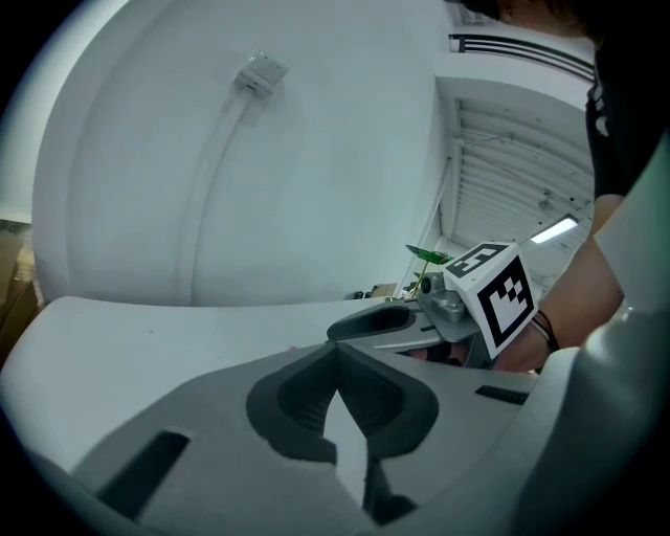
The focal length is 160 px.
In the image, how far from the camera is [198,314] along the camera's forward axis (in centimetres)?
23.7

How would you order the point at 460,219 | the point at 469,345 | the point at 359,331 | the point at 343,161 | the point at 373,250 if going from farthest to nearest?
1. the point at 460,219
2. the point at 373,250
3. the point at 343,161
4. the point at 359,331
5. the point at 469,345

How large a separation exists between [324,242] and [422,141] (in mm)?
1043

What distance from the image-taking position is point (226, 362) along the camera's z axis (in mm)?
184

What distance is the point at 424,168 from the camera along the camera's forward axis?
1.040 metres

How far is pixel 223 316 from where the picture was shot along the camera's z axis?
0.266 metres

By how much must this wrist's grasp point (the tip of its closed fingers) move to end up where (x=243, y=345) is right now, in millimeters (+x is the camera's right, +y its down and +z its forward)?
(-158, 82, 117)

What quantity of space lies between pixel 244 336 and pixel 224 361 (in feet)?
0.212

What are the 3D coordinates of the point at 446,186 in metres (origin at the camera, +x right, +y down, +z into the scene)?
(1.871, -1.297, 2.136)

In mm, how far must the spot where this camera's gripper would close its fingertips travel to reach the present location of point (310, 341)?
228

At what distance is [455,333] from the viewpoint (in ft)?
0.306

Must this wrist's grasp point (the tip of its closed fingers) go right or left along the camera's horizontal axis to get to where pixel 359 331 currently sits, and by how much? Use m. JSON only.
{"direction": "right", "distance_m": 0.023}

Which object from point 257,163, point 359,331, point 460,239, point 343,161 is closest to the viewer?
point 359,331

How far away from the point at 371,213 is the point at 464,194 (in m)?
3.019

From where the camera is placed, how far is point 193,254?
0.936 ft

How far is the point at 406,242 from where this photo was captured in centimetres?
138.8

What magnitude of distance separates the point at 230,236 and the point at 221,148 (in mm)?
198

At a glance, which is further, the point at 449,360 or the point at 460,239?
the point at 460,239

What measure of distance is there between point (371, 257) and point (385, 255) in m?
0.233

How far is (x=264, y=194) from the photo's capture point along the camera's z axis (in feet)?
1.169

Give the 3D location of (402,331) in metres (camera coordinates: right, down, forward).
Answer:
(0.059, 0.056, 0.122)

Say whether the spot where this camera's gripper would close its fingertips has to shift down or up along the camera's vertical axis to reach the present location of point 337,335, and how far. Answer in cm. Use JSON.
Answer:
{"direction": "down", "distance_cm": 2.4}

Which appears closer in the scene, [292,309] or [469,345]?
[469,345]

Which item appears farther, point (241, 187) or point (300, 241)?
point (300, 241)

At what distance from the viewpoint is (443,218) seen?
10.979 ft

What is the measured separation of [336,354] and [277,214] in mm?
399

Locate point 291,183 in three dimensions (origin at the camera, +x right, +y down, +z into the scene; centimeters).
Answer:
(-11.3, -22.1, 39.5)
